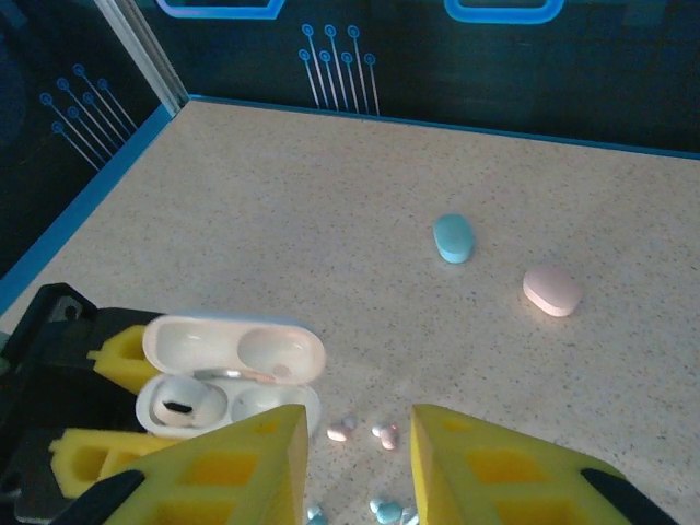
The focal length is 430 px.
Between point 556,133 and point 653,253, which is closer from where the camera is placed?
point 653,253

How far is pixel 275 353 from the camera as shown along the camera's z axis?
0.463 ft

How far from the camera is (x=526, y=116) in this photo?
58.8cm

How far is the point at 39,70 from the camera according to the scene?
0.641m

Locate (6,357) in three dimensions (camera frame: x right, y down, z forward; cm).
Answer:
(-12.6, 3.3, 15.4)

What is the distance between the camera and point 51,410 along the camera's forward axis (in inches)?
5.87

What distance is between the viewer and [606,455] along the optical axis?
36.4 cm

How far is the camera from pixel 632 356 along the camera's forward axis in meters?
0.404

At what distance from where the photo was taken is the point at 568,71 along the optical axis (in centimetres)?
51.5

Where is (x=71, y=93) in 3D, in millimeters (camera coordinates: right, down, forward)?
(-455, -282, 689)

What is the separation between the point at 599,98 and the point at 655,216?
0.533ft

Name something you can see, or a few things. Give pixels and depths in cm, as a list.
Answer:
- table (329, 219): 57.5 cm

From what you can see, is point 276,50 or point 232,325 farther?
point 276,50

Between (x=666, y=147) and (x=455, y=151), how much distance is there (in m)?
0.264

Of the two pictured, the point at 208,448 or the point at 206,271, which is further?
the point at 206,271

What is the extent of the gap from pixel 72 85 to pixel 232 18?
11.26 inches

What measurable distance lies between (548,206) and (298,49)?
0.433m

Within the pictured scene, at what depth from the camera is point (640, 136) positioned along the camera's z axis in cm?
54.4
